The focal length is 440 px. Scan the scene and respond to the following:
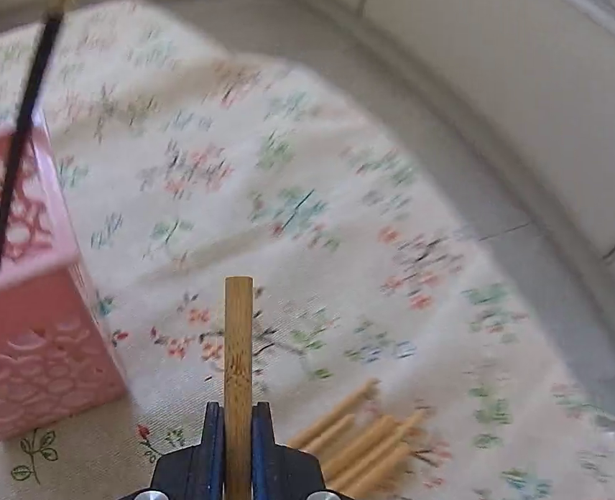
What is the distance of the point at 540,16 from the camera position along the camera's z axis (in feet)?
1.80

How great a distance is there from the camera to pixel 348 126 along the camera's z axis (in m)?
0.32

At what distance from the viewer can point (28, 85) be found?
0.12m

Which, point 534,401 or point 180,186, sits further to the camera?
point 180,186

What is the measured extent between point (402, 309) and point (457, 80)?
0.69 metres

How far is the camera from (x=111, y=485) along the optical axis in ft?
0.48

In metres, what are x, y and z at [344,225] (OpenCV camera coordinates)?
(0.021, -0.014, 0.254)

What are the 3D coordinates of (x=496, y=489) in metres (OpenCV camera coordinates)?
(0.095, 0.108, 0.175)

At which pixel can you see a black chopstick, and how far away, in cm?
[35,87], 11.9 cm

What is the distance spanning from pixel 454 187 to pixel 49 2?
1037 millimetres

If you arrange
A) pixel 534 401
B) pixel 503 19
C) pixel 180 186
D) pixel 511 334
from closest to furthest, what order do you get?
pixel 534 401
pixel 511 334
pixel 180 186
pixel 503 19

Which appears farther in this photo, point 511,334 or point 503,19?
point 503,19

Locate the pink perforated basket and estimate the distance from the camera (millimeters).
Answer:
(4, 335), 102 millimeters

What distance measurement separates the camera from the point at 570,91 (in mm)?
554

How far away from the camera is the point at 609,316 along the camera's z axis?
60.8 centimetres

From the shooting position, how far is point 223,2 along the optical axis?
1.08m

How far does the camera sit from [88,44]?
33.7 cm

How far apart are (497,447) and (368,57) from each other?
0.97m

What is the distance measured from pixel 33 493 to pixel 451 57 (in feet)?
2.83
